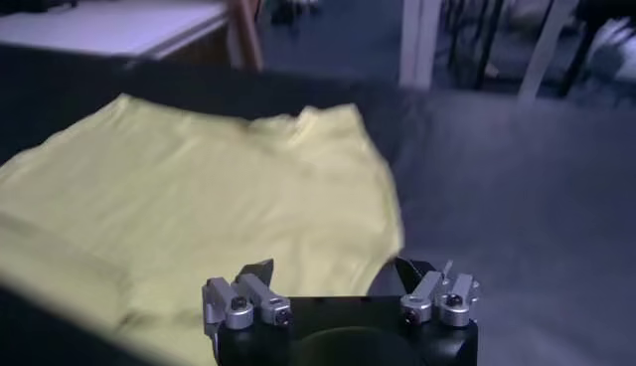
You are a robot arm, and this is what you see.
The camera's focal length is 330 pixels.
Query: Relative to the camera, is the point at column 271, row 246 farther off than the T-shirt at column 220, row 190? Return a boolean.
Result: False
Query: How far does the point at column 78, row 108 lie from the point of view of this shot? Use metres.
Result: 0.676
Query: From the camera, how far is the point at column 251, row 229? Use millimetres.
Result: 383
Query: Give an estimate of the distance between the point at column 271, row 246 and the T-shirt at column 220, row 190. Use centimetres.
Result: 12.9
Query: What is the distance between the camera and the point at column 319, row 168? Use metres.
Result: 0.461
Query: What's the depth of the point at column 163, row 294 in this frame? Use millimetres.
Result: 324
